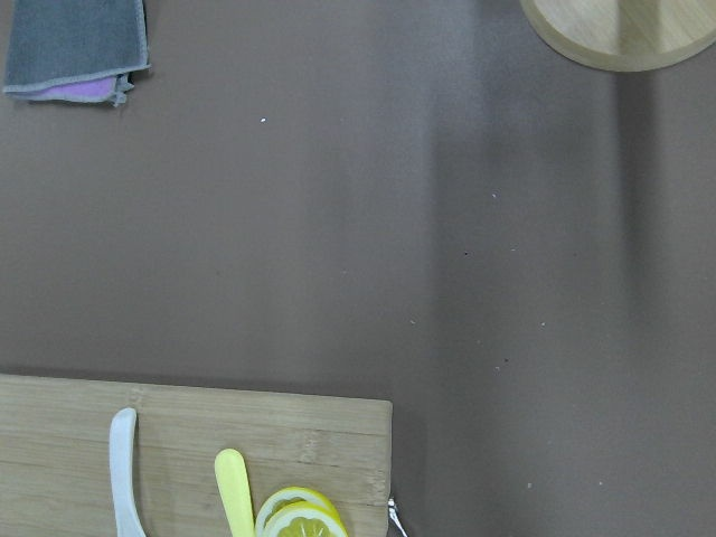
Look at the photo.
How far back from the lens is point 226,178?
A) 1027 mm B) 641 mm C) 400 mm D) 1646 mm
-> C)
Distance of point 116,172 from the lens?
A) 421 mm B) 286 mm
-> A)
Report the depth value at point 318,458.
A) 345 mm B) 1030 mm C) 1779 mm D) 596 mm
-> A)
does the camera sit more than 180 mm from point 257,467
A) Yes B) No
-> A)
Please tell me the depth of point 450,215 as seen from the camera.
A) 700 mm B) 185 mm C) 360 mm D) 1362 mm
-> C)
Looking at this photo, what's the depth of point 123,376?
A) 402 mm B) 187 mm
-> A)
